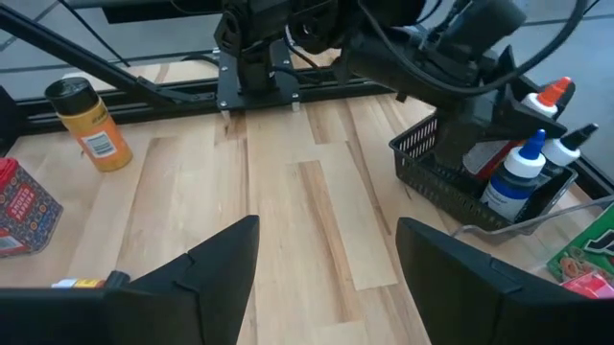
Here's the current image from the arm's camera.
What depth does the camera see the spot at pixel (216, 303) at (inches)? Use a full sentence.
The distance from the camera to the spot at pixel (216, 303) is 2.7 in.
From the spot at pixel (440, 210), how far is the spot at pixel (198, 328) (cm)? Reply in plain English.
Straight-line distance, the spot at pixel (440, 210) to the spot at pixel (198, 328): 33.3 cm.
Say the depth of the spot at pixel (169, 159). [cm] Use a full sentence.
Along the camera's viewing axis, the spot at pixel (169, 159) is 41.4 cm out.
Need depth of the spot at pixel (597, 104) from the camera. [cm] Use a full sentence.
The spot at pixel (597, 104) lies at roughly 188.3 cm from the camera.
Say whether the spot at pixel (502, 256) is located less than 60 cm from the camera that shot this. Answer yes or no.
Yes
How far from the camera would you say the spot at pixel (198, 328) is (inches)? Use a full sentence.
The spot at pixel (198, 328) is at a depth of 2.4 in.
